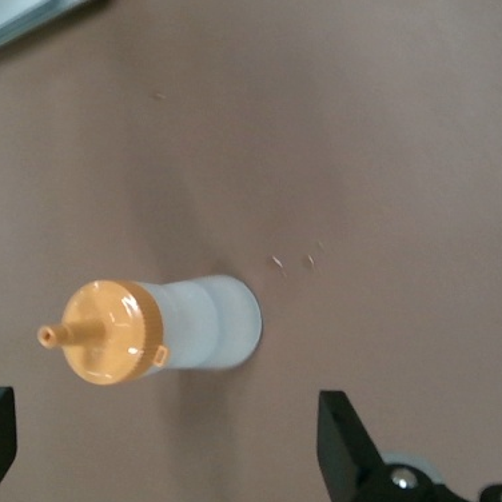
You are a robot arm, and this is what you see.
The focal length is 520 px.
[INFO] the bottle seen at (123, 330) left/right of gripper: Left.
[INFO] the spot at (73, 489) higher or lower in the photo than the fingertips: Lower.
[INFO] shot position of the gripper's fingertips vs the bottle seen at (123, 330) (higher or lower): Lower.
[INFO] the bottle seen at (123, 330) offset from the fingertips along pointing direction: 3.8 inches.
